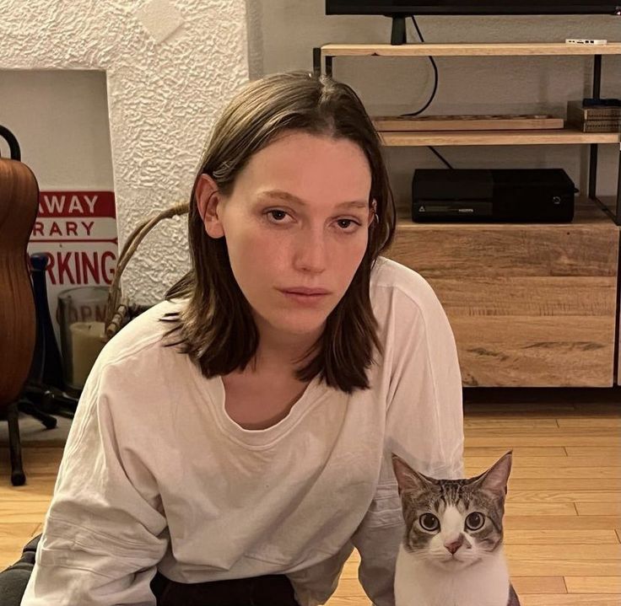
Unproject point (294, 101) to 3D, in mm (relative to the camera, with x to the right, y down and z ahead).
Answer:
(-16, -211, 1034)

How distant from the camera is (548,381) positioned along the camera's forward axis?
2.62 meters

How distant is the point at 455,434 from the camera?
1.21 meters

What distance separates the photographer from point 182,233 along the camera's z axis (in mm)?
2709

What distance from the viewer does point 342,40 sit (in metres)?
2.89

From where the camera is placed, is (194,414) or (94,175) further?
(94,175)

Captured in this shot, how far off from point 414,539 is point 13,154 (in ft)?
5.85

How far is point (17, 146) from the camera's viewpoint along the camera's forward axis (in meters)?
2.48

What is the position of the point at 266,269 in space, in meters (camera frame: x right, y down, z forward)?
(-0.05, -0.03, 1.02)

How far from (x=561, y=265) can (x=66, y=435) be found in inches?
54.1

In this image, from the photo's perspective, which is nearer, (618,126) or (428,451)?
(428,451)

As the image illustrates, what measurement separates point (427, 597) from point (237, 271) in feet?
1.32

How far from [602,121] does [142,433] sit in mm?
1802

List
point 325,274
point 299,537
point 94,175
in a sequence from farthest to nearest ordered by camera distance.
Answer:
point 94,175 → point 299,537 → point 325,274

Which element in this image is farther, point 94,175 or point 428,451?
point 94,175

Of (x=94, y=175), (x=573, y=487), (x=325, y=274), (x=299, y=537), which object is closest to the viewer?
(x=325, y=274)

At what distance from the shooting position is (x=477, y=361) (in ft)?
8.62

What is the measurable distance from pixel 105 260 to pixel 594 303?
1.43m

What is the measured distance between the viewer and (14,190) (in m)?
2.30

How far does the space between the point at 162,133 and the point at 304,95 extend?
167 centimetres

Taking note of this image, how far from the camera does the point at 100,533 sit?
1.12m

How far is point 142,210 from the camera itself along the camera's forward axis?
8.91ft

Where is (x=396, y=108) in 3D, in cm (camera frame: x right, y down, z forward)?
(26, -58, 295)
